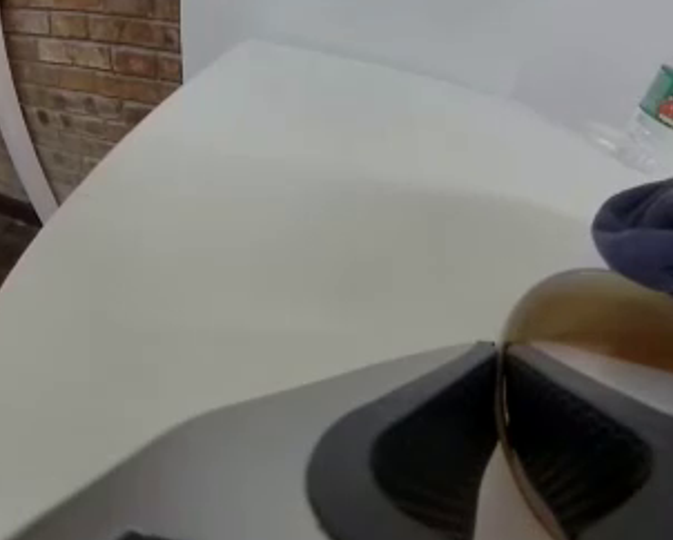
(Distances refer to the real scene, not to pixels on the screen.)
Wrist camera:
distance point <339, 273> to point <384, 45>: 27.6 cm
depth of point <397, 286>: 16.9 cm
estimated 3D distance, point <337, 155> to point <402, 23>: 19.2 cm
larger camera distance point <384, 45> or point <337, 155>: point <384, 45>
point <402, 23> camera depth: 28.6 cm
